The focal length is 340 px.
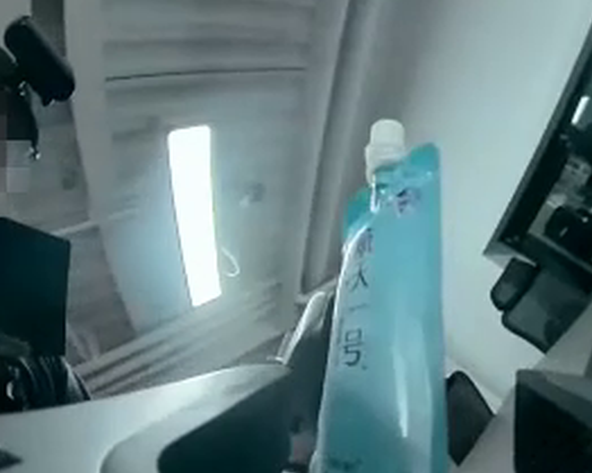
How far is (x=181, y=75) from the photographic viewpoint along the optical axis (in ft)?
6.100

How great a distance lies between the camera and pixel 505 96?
1.573 metres

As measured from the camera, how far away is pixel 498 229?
197.0 centimetres

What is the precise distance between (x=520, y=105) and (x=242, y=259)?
8.049ft

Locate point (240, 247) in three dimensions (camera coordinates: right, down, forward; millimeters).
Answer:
(-463, 96, 2954)

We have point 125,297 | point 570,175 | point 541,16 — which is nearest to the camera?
point 541,16

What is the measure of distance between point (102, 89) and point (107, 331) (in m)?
1.837

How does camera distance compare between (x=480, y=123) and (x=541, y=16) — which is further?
(x=480, y=123)

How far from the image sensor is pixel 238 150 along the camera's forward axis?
2397 millimetres

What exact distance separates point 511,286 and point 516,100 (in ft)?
3.618

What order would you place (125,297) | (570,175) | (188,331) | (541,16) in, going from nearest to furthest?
(541,16)
(570,175)
(125,297)
(188,331)

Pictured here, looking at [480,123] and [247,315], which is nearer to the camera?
[480,123]

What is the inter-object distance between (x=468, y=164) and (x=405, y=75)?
2.499ft

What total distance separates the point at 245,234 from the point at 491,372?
7.357ft

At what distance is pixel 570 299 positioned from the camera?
1.411 metres

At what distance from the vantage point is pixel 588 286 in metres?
1.346

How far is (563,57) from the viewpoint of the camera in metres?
1.225

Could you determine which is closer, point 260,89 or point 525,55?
point 525,55

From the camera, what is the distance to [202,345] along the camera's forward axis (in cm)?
272.4

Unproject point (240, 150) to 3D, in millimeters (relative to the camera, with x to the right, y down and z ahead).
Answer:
(-400, -591, 2408)

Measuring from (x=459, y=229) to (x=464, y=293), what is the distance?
49.5 centimetres

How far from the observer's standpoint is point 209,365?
2.736 m

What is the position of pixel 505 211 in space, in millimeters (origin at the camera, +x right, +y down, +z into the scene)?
(1278, -135, 1831)
